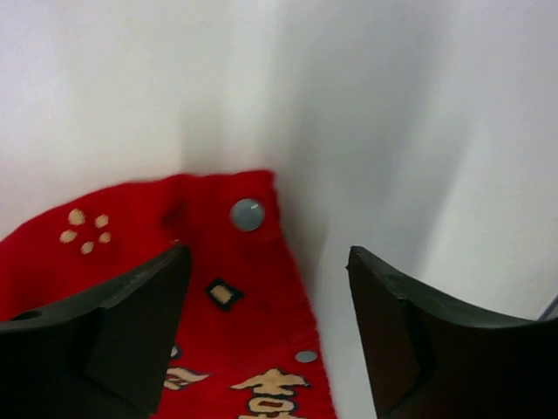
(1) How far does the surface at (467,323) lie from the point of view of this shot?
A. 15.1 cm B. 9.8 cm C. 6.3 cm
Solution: C
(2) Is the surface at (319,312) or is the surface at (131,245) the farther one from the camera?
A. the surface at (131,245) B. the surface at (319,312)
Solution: B
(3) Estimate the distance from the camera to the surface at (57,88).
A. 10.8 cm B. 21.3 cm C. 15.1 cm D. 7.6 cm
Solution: C
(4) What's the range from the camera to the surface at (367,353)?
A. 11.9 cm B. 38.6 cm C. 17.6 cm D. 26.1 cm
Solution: A
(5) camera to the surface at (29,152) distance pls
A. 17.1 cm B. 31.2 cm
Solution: A
